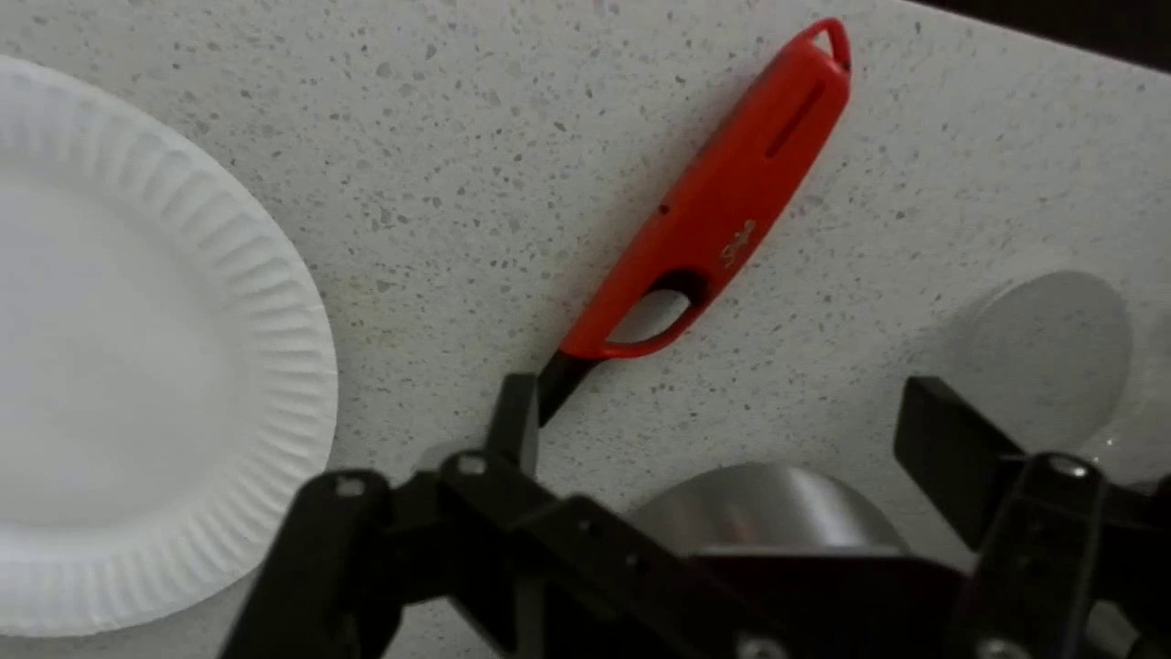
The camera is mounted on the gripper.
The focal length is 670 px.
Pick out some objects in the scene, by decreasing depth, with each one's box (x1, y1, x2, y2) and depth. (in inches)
- clear plastic cup: [941, 250, 1133, 451]; 12.4 in
- metal bowl: [628, 463, 905, 556]; 11.3 in
- white paper plate: [0, 57, 337, 636]; 10.3 in
- red lighter: [539, 18, 850, 425]; 9.4 in

